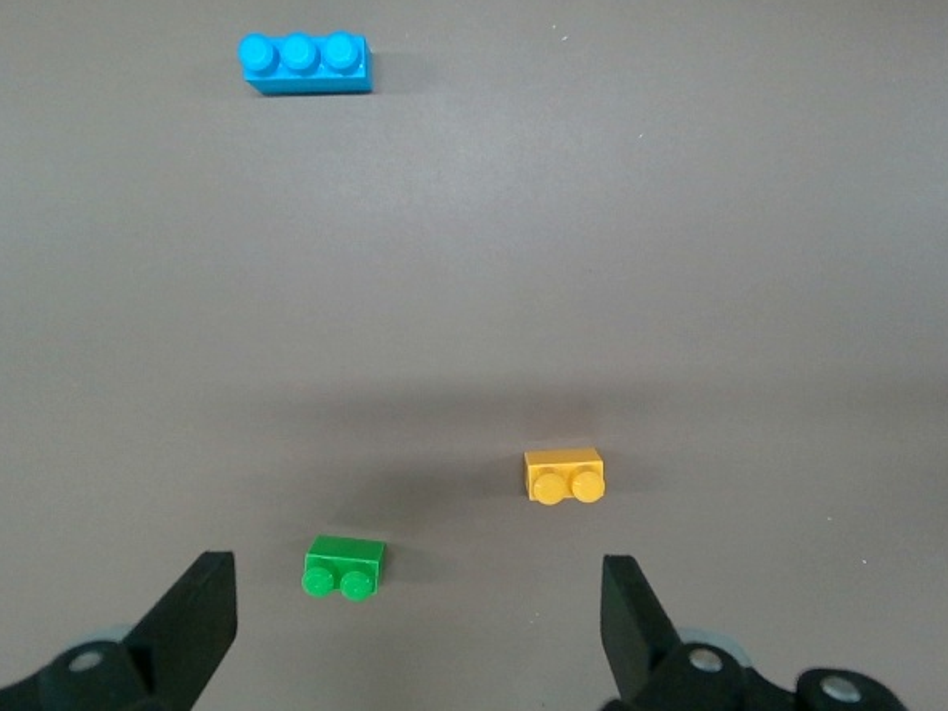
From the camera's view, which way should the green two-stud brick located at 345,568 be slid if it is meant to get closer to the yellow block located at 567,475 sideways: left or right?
right
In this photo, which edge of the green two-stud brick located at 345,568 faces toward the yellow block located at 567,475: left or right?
right
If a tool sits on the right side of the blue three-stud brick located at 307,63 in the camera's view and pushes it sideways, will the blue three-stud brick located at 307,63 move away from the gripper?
yes
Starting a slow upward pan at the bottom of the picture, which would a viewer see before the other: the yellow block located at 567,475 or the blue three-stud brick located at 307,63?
the yellow block
